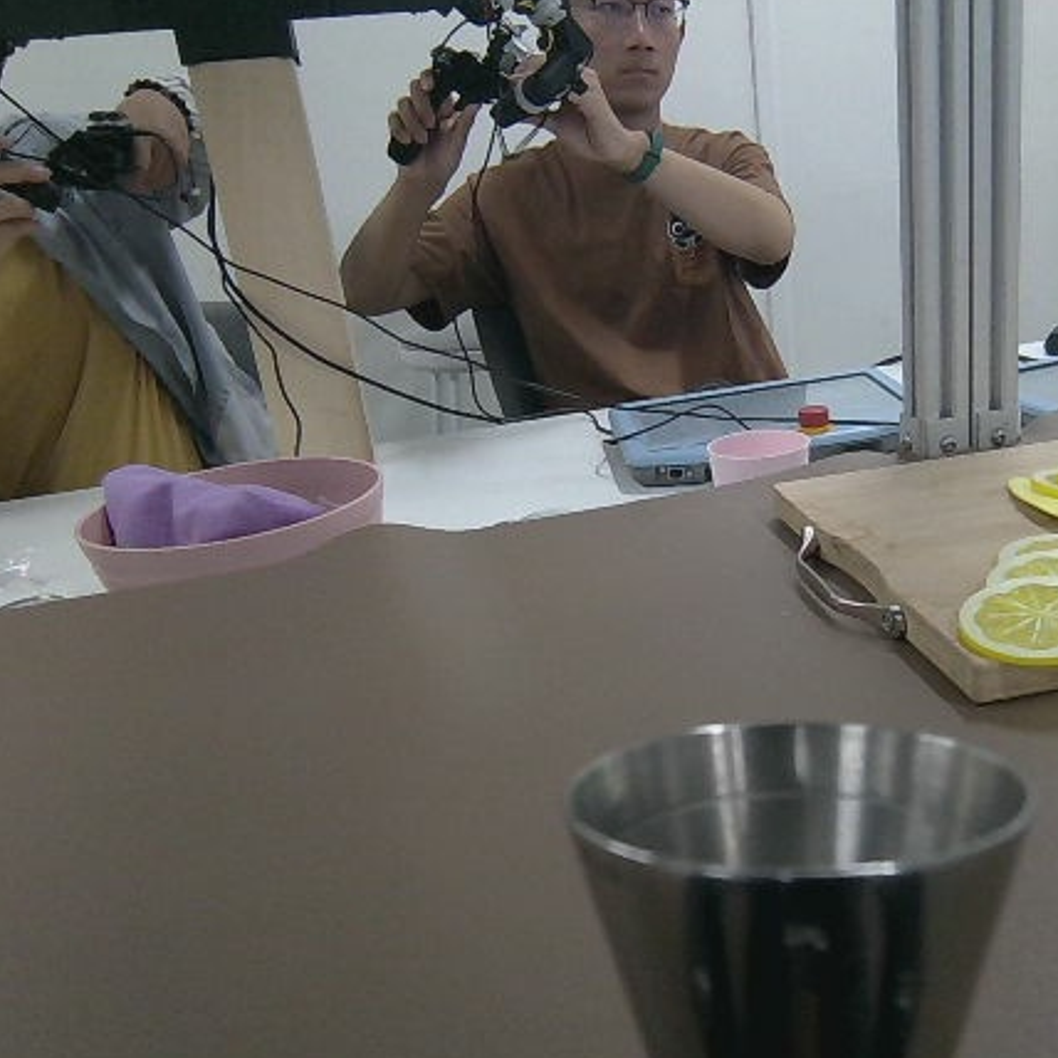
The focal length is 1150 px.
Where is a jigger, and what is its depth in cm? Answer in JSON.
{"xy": [797, 881], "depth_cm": 11.2}
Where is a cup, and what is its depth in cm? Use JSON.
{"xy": [747, 453], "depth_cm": 86.2}
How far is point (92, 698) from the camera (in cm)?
48.3
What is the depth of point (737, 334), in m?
1.597
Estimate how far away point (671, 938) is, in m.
0.120
